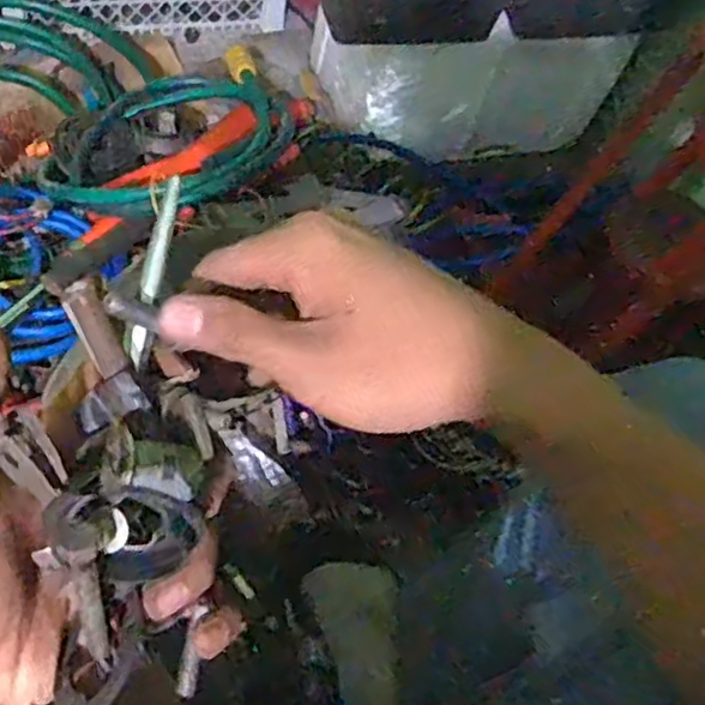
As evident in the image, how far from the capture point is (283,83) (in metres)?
1.09

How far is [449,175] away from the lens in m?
1.08

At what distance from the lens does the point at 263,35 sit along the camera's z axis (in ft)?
3.75

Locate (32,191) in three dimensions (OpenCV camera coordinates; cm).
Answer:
(-36.0, -18.1, 83.3)

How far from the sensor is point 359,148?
1.01 metres

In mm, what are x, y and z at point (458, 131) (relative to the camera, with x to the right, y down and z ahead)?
(134, -291, 1045)

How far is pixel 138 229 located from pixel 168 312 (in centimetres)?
55.8

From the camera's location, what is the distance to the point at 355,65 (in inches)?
37.16

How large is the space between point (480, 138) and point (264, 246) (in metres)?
0.82

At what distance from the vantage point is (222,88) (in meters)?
0.94

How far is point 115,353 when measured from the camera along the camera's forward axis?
292 mm

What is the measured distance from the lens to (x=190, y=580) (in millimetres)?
289

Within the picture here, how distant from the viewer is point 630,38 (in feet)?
3.14

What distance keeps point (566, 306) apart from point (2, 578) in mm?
738

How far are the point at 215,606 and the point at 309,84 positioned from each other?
92.7cm

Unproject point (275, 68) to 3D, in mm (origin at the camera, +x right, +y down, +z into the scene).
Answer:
(-110, -408, 1095)
